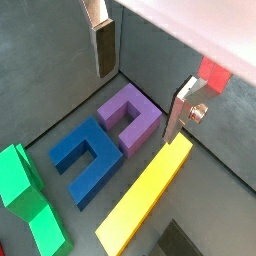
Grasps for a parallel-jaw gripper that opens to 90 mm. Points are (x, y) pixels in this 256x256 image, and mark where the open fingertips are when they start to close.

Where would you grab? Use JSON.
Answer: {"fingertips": [[88, 160], [111, 138]]}

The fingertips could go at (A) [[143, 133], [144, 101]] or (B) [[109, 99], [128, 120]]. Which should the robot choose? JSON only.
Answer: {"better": "B", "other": "finger_hits_object"}

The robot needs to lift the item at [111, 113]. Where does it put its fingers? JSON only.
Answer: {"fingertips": [[129, 119], [154, 145]]}

